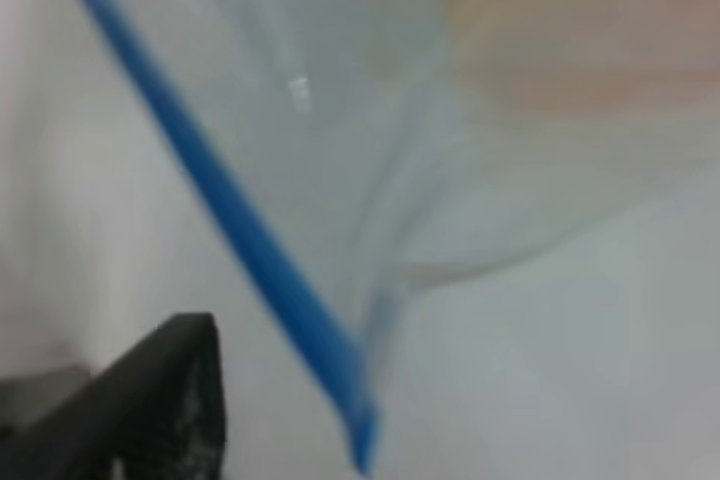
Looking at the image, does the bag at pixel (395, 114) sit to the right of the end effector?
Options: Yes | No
No
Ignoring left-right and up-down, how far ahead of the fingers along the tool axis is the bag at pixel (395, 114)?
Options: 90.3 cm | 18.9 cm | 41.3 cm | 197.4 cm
18.9 cm
